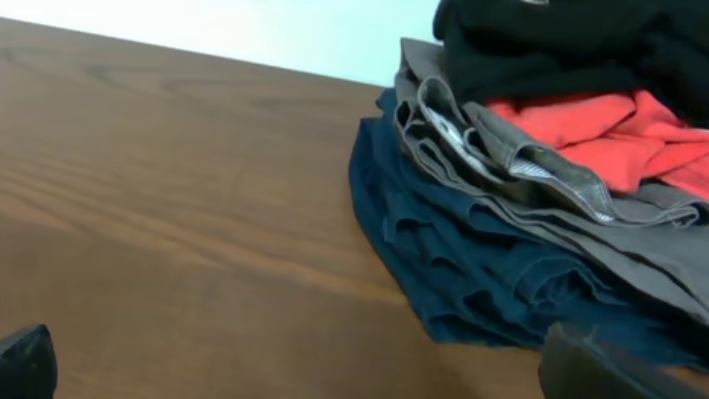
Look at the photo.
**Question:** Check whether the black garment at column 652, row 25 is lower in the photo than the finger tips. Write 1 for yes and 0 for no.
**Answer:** 0.

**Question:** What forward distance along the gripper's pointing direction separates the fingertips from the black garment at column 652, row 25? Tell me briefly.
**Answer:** Still 220 mm.

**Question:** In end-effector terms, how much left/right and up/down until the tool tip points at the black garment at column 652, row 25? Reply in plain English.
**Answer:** 202 mm right and 38 mm up to line up with the black garment at column 652, row 25.

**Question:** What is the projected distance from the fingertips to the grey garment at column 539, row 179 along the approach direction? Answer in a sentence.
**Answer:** It's 172 mm.

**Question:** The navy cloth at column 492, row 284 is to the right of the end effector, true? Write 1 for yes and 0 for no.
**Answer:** 1

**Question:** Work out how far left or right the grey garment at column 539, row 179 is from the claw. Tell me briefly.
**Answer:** Just about 132 mm right.

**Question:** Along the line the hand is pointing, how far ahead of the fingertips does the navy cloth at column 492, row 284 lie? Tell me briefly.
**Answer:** About 165 mm along the axis.

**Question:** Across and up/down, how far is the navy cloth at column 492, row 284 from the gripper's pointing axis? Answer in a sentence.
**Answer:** In the end effector's frame, pointing the fingers straight at the navy cloth at column 492, row 284 calls for a shift of 114 mm right and 100 mm down.

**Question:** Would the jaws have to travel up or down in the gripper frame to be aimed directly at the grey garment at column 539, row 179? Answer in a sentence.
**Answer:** In gripper coordinates, the vertical direction toward the grey garment at column 539, row 179 is down.

